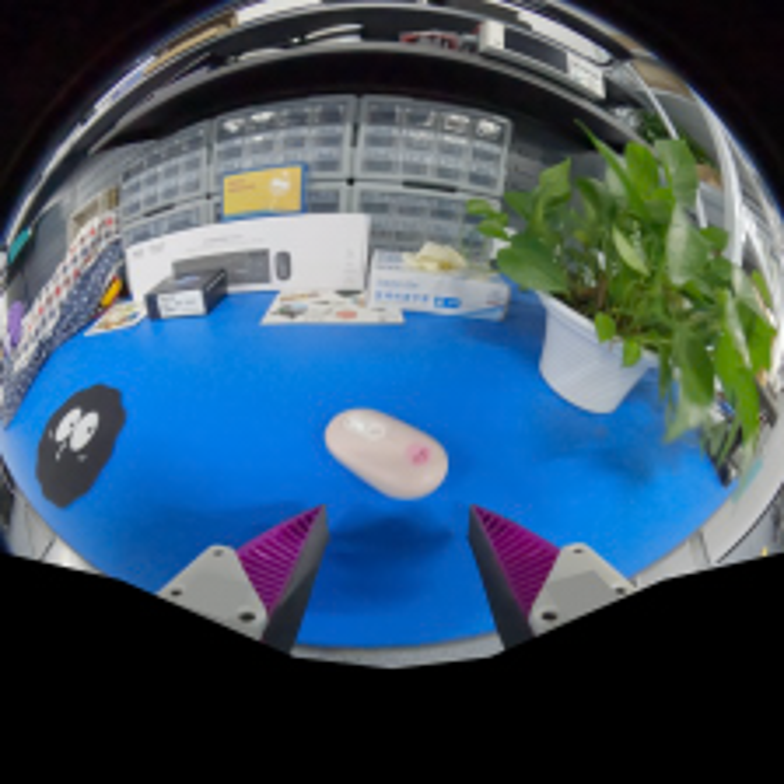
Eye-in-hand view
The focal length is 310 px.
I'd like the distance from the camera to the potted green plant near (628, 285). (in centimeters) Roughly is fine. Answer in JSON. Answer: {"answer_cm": 21}
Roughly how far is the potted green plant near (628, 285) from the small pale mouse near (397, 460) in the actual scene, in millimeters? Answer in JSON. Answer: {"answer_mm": 268}
